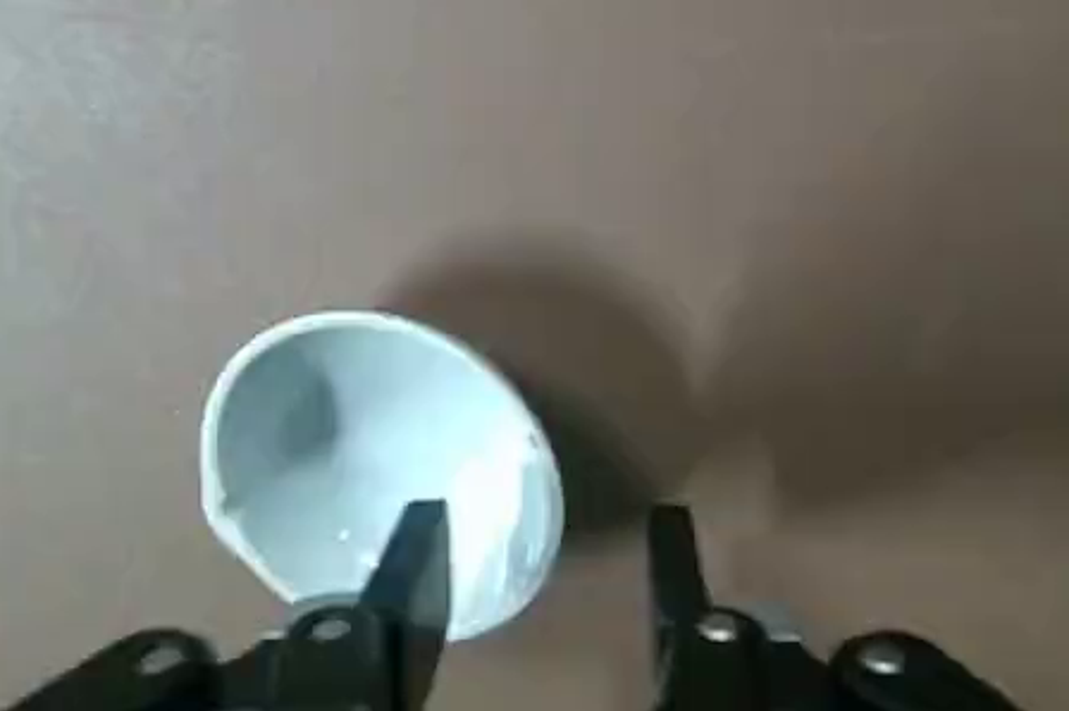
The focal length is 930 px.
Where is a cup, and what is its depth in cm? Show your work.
Pixel: (347, 416)
Edge pixels: (200, 427), (561, 508)
Span in the image = √((561 − 200)² + (508 − 427)²) = 370 px
Real span ≈ 6.6 cm
Distance = focal length × real span / span in the image = 930 × 6.6 / 370 = 16.6 cm
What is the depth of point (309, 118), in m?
0.164
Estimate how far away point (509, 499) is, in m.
0.164
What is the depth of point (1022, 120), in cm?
14.3
